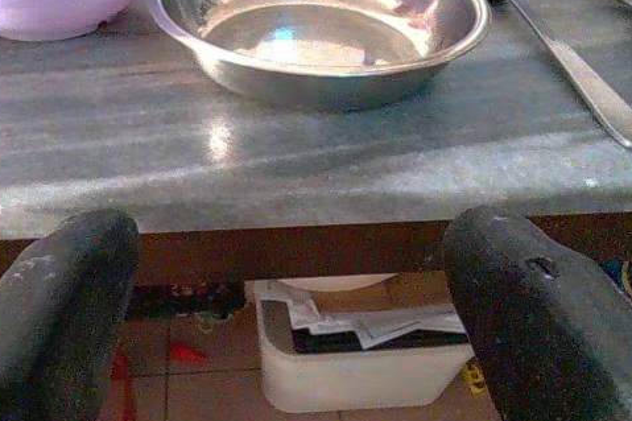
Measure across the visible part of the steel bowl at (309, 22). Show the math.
Actual span ≈ 13.5 cm
Edge pixels: (151, 11), (485, 35)
Span in the image = √((485 − 151)² + (35 − 11)²) = 335 px
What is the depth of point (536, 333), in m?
0.072
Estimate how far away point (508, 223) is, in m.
0.091
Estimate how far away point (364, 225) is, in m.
0.191
